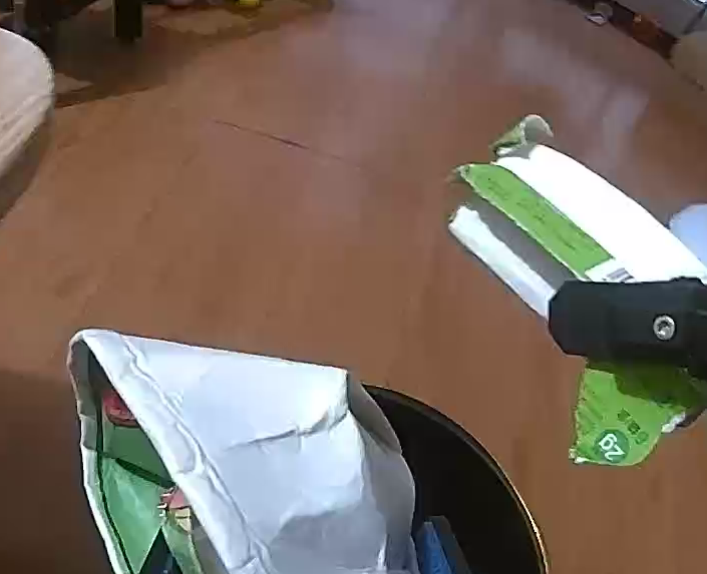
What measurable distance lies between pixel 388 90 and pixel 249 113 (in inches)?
14.26

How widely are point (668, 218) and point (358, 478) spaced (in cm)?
144.1

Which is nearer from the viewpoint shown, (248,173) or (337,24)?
(248,173)

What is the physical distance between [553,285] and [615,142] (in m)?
1.544

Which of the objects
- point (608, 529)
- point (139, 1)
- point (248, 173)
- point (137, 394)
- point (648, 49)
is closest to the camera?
point (137, 394)

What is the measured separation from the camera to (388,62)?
4.597 feet

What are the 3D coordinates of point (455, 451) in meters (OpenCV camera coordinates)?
(0.066, 0.103, 0.380)

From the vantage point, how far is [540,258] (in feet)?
0.582

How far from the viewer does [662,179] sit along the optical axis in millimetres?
1466

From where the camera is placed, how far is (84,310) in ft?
2.195

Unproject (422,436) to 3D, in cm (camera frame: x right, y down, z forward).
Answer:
(4.5, 9.5, 38.6)

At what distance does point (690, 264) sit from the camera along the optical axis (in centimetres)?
16.1

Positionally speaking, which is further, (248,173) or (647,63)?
(647,63)

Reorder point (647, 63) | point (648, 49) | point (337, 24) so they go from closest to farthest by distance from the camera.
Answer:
point (337, 24) < point (647, 63) < point (648, 49)

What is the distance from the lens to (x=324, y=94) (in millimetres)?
1187

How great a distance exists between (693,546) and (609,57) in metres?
2.016

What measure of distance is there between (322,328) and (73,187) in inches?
16.23

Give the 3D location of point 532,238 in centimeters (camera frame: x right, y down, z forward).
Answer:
(5.2, -1.5, 17.5)

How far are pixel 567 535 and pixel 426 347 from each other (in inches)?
11.60

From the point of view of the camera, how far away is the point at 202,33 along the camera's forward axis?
4.144 ft

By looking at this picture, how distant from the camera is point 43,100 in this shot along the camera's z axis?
18.8 centimetres

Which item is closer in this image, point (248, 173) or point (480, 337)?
point (480, 337)

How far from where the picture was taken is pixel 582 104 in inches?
64.53
